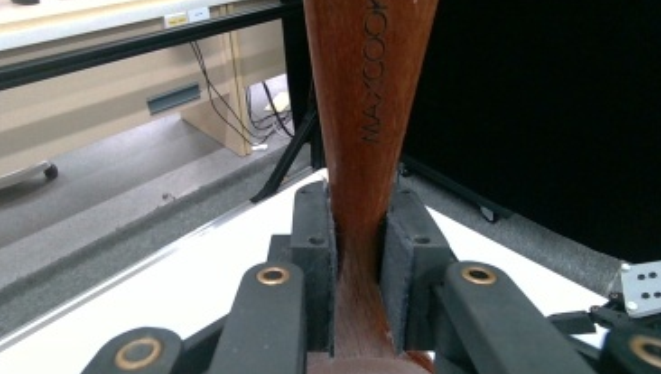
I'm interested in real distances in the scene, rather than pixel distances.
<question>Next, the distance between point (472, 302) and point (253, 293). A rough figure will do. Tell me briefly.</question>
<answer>The 3D distance between point (472, 302) and point (253, 293) comes to 4 cm.</answer>
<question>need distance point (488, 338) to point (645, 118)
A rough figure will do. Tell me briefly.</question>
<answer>The 3D distance between point (488, 338) and point (645, 118) comes to 86 cm.</answer>
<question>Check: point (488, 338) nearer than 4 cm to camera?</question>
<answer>nope</answer>
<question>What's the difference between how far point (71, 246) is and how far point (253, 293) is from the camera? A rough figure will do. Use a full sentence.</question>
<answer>Measured from the camera, point (71, 246) sits behind point (253, 293) by 115 cm.</answer>
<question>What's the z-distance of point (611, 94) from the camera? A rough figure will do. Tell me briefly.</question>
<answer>The camera sees point (611, 94) at a depth of 73 cm.</answer>
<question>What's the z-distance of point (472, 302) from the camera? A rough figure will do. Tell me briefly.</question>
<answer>The range from the camera to point (472, 302) is 7 cm.</answer>
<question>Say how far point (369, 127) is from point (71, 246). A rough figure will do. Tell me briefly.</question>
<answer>Straight-line distance, point (369, 127) to point (71, 246): 143 cm.</answer>
